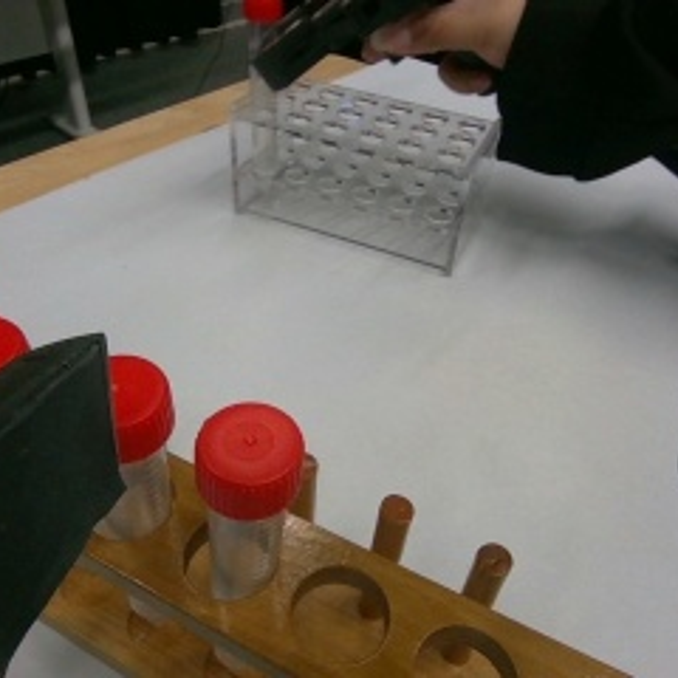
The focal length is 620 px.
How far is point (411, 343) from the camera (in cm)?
33.4
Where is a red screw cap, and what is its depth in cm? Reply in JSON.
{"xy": [145, 413], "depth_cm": 12.0}
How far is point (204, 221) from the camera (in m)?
0.41
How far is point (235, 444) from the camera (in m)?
0.12
